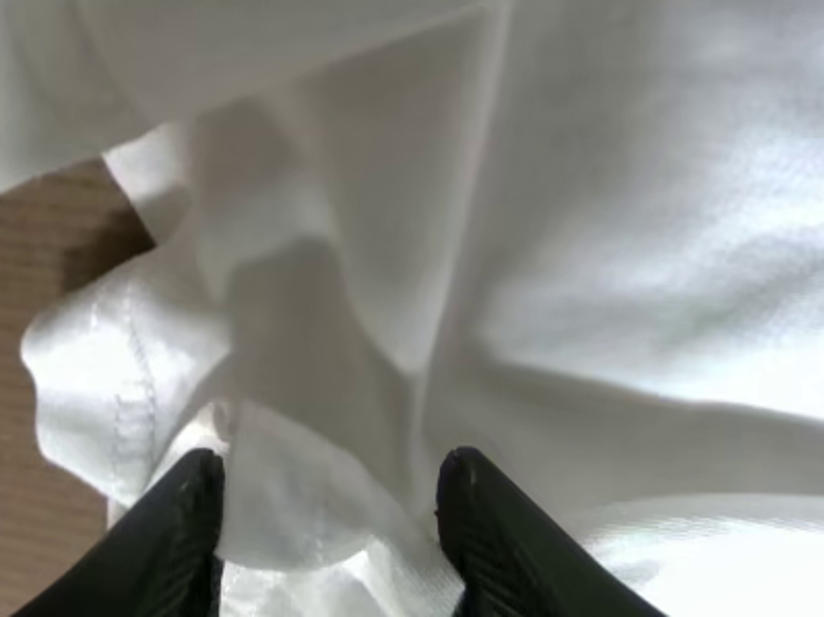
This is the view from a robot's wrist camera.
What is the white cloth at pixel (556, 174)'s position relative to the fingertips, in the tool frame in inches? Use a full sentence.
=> The three-part move needed to put the fingertips on the white cloth at pixel (556, 174) is 1.3in to the right, 1.6in up and 0.7in forward.
